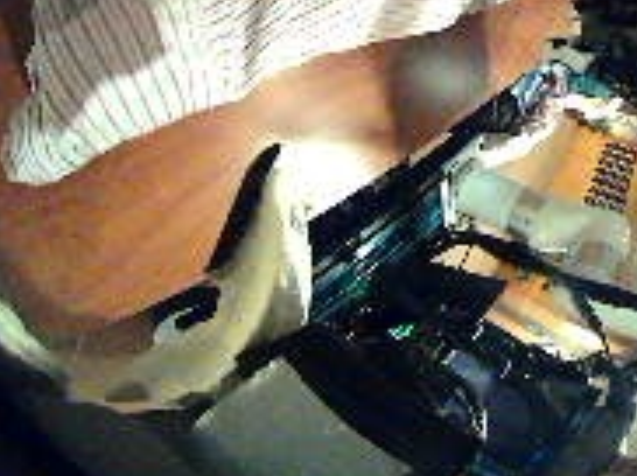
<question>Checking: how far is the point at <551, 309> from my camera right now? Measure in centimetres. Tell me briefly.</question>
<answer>The point at <551, 309> is at a depth of 352.8 centimetres.</answer>
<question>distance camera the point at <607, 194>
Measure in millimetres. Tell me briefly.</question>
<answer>Relative to the camera, the point at <607, 194> sits at a depth of 3345 millimetres.</answer>
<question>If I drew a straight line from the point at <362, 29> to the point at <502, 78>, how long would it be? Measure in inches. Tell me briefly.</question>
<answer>Measured in 3D, the distance from the point at <362, 29> to the point at <502, 78> is 12.1 inches.</answer>
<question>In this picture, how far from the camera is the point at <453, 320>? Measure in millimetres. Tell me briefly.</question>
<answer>The estimated depth of the point at <453, 320> from the camera is 429 millimetres.</answer>
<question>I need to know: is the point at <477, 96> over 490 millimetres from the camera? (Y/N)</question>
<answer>N</answer>
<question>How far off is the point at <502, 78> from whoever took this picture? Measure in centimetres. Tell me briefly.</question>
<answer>The camera sees the point at <502, 78> at a depth of 27.5 centimetres.</answer>
